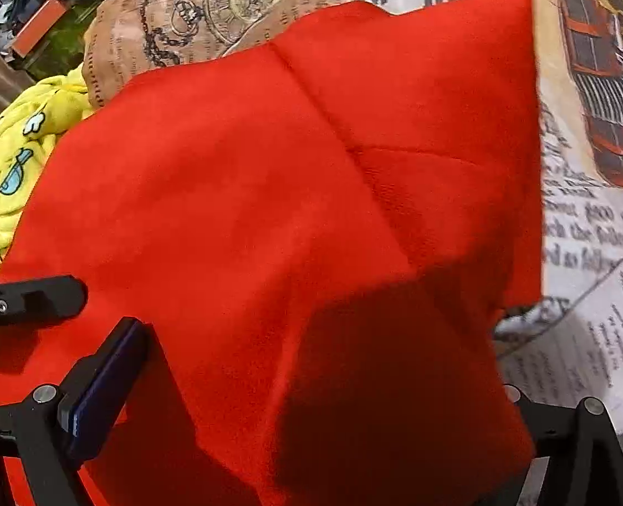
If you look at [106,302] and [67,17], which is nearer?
[106,302]

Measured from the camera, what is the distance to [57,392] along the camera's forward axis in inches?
2.45

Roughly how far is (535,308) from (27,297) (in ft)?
0.652

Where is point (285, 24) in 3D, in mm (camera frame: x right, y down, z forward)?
(-17, -194, 242)

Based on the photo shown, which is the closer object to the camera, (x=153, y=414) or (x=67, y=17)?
(x=153, y=414)

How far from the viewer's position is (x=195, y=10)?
32.6 centimetres

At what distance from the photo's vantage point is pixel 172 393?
3.65 inches

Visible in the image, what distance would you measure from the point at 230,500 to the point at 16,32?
1811mm

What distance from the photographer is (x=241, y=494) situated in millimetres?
76

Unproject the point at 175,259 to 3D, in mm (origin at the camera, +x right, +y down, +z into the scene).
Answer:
(-46, 2, 109)

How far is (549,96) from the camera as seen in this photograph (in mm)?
155

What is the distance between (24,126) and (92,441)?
1.692 feet

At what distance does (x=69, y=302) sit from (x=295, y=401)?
4.16 inches

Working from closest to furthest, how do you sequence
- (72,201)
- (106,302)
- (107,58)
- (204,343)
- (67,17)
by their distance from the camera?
(204,343) < (106,302) < (72,201) < (107,58) < (67,17)

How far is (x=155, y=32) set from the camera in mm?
335

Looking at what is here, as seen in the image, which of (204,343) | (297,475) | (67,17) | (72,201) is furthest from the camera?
(67,17)

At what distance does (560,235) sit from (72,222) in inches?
8.30

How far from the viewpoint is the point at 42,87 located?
0.432 meters

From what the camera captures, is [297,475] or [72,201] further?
[72,201]

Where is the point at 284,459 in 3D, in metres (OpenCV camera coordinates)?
(-0.006, 0.053, 0.076)

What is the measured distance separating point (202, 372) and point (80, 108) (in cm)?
48.8

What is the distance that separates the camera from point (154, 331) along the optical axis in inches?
4.06

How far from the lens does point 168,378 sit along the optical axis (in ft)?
0.312
